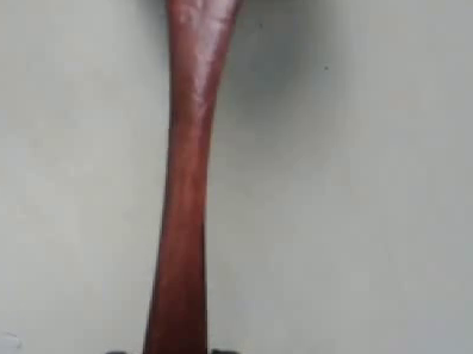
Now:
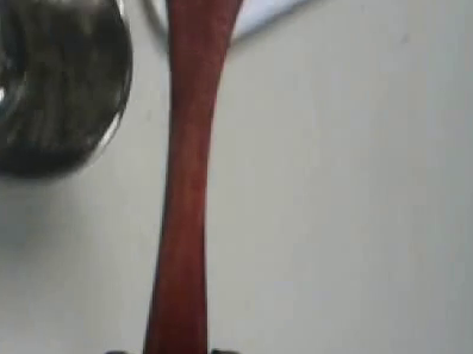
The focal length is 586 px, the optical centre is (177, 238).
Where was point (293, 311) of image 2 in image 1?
out of view
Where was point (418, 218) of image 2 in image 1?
out of view
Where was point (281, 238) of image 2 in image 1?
out of view
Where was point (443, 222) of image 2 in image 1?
out of view
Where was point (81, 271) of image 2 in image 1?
[339, 116]
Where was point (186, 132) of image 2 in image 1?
moved
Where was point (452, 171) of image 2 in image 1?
out of view
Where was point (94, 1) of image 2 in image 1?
out of view
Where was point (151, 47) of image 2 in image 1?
out of view
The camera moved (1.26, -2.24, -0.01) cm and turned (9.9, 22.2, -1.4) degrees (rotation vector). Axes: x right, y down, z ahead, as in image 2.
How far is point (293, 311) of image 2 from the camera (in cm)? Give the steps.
Match in image 1: out of view, so can't triangulate
Depth ≈ 40.0 cm
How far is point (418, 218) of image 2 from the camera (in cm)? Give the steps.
Match in image 1: out of view, so can't triangulate
Depth ≈ 47.8 cm
